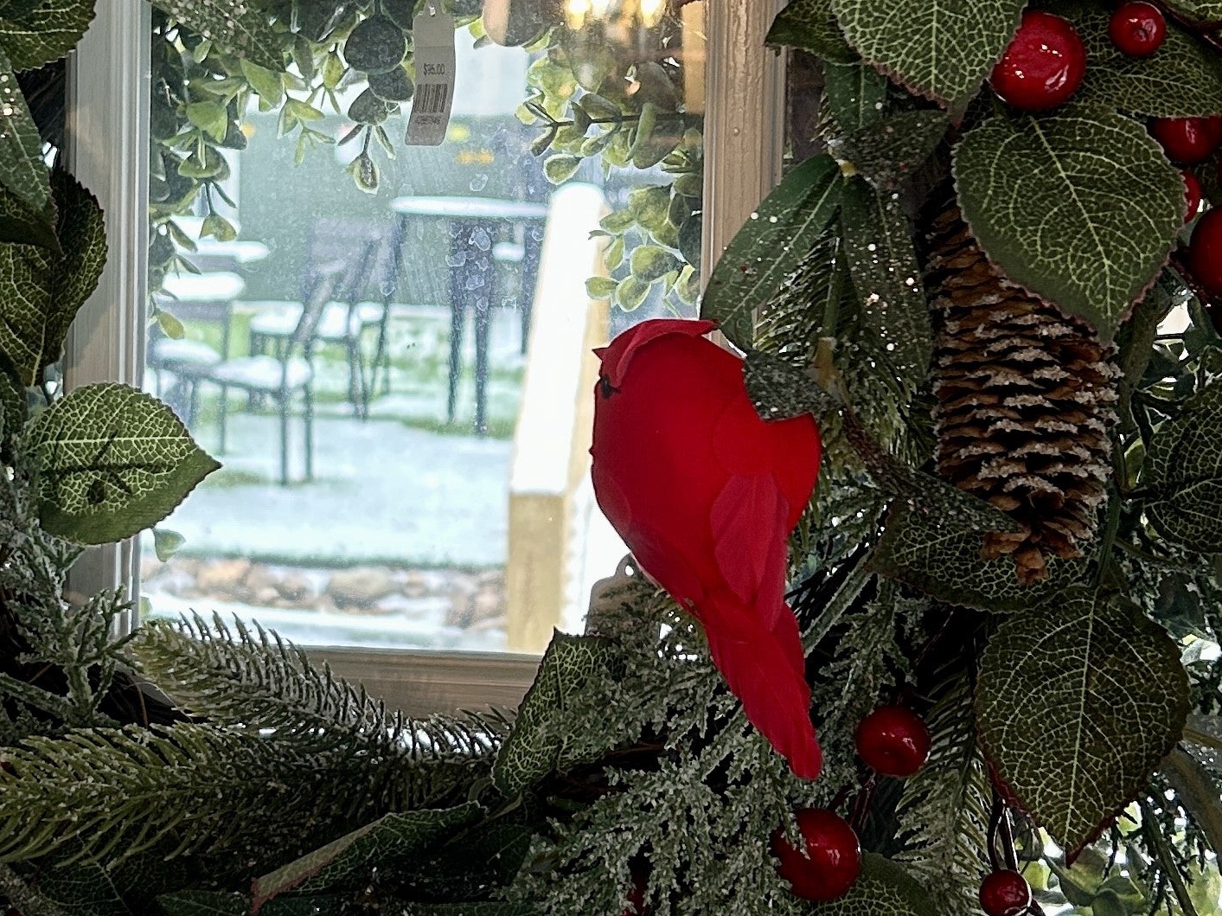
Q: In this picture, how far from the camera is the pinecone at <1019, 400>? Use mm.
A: about 654 millimetres
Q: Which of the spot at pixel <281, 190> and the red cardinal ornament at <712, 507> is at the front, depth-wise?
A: the red cardinal ornament at <712, 507>
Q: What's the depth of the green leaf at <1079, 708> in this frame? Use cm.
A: about 64.4 centimetres
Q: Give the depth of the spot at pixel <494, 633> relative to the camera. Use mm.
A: about 793 millimetres
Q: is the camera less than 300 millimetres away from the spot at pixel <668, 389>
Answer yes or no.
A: no
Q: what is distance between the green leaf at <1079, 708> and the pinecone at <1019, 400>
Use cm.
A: about 7.3 centimetres
